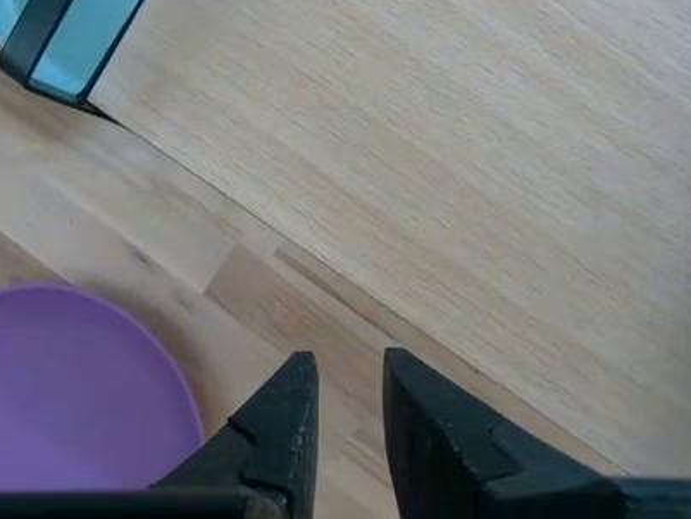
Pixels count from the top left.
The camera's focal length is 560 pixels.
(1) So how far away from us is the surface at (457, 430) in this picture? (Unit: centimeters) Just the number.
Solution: 7.3
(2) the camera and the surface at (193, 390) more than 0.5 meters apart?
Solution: No.
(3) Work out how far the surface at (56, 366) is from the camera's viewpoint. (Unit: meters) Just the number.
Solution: 0.325
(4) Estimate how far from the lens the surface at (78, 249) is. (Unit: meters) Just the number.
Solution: 0.330
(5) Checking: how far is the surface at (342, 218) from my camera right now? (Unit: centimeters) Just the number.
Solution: 17.0
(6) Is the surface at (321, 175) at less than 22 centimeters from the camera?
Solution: Yes.
